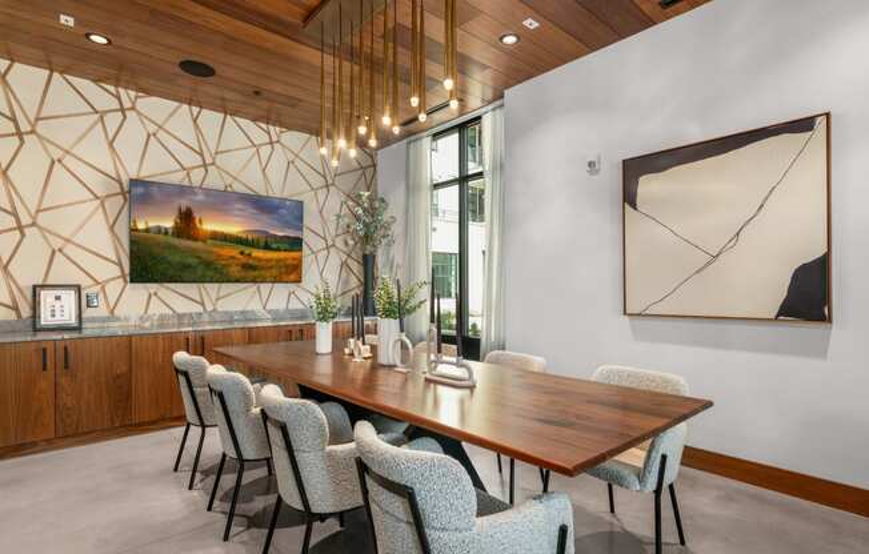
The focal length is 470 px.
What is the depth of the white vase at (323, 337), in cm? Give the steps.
Edge pixels: (323, 321), (323, 354)
Actual span ≈ 22.6 cm
Apparent span = 354 − 321 = 33 px
Depth = focal length × actual span ÷ apparent span = 470 × 22.6 ÷ 33 = 321.9 cm
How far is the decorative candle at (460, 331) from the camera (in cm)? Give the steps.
Edge pixels: (458, 294), (460, 360)
Actual span ≈ 33.0 cm
Apparent span = √((460 − 458)² + (360 − 294)²) = 66 px
Depth = focal length × actual span ÷ apparent span = 470 × 33.0 ÷ 66 = 235.0 cm
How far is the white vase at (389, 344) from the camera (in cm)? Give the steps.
Edge pixels: (389, 318), (388, 365)
Actual span ≈ 27.6 cm
Apparent span = √((389 − 388)² + (365 − 318)²) = 47 px
Depth = focal length × actual span ÷ apparent span = 470 × 27.6 ÷ 47 = 276.0 cm
